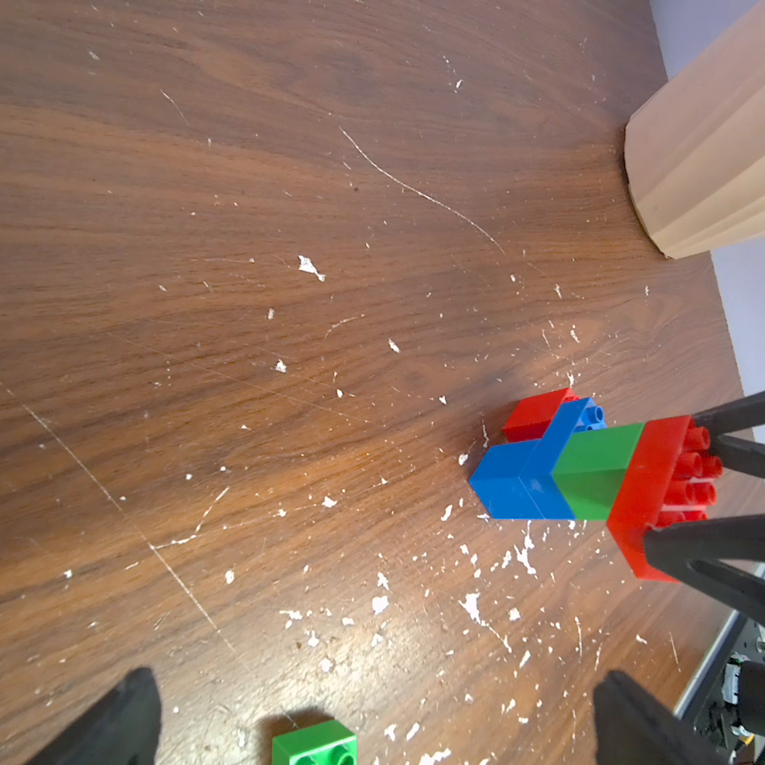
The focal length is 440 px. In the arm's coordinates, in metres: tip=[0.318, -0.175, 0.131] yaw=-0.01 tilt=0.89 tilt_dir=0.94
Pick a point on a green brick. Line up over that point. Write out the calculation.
Green brick: pixel (312, 754)
Spot straight below the gripper: (215, 598)
Offset right in the image ≈ 0.039 m
Offset up in the image ≈ -0.059 m
Image right, in the arm's axes = (cos(yaw), sin(yaw)) = (cos(-0.01), sin(-0.01)) = (1.000, -0.010)
Image up, in the arm's axes = (-sin(yaw), cos(yaw)) = (0.010, 1.000)
Move = offset right * image right + offset up * image up = 0.039 * (1.000, -0.010) + (-0.059) * (0.010, 1.000) = (0.038, -0.059) m
Target = tip + move = (0.318, -0.175) + (0.038, -0.059) = (0.356, -0.234) m
Distance to move = sqrt(0.038^2 + (-0.059)^2) = 0.070 m
Already lined up (within 0.02 m)? 0.070 >= 0.02, so no
